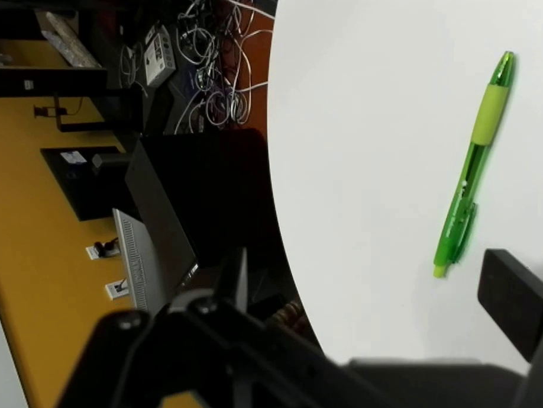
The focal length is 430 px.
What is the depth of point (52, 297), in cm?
165.7
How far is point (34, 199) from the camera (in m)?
1.967
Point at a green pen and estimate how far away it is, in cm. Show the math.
Location: (471, 172)
Opposite edges: (442, 277), (510, 52)
Size in the image = sqrt((510 - 442)^2 + (277 - 52)^2) = 235 px
True size: about 13.4 cm
Depth = focal length * true size / size in the image = 430 * 13.4 / 235 = 24.5 cm
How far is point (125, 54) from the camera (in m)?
2.459
